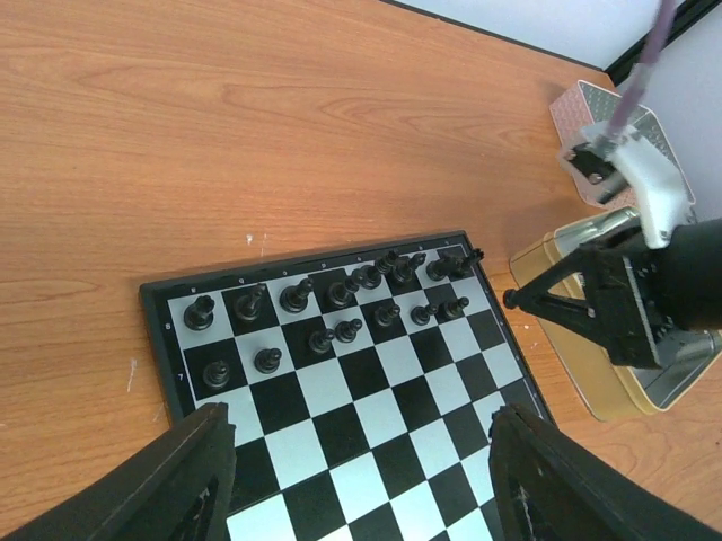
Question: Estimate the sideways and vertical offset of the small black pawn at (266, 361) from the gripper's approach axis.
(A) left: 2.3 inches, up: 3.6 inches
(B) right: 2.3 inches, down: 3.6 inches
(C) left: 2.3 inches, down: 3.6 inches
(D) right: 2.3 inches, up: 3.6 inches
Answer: (C)

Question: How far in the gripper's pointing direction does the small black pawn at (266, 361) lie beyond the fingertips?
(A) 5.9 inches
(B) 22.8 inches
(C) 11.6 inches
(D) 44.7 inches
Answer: (A)

